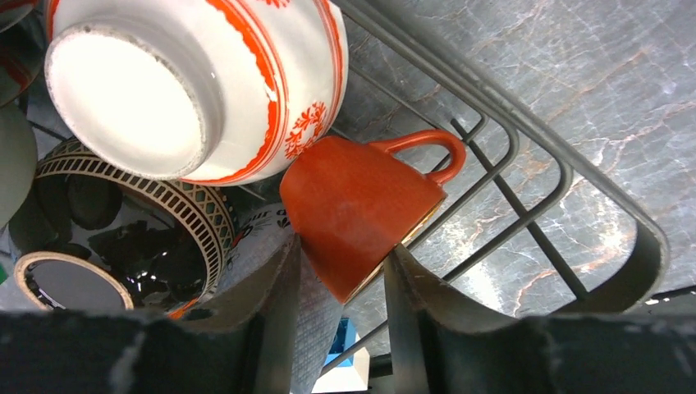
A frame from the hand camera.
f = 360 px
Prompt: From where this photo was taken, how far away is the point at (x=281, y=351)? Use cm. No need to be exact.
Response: 9

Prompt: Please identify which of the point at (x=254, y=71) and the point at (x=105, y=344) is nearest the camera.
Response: point at (x=105, y=344)

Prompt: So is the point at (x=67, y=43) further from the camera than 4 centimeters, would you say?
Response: Yes.

